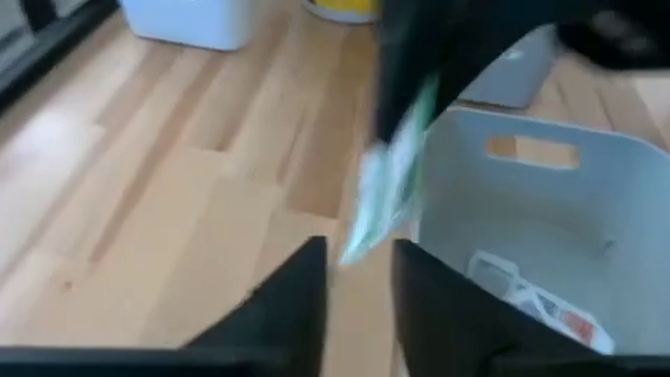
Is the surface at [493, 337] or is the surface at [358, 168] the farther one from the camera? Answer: The surface at [358, 168].
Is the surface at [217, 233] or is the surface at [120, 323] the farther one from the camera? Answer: The surface at [217, 233].
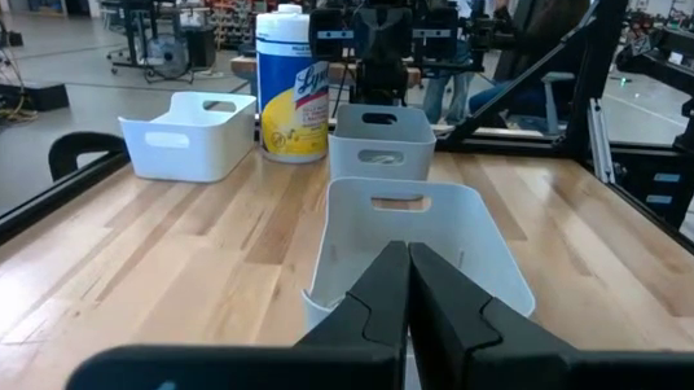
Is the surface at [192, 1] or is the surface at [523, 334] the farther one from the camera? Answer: The surface at [192, 1].
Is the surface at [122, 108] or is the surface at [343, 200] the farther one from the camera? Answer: The surface at [122, 108].
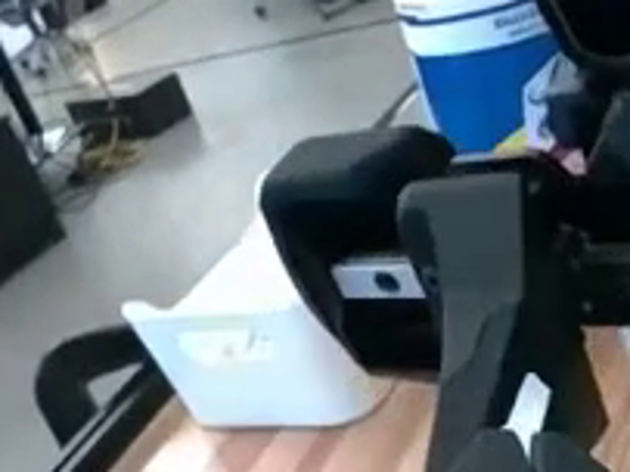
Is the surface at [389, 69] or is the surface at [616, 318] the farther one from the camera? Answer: The surface at [389, 69].
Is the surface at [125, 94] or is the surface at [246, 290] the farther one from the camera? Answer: The surface at [125, 94].
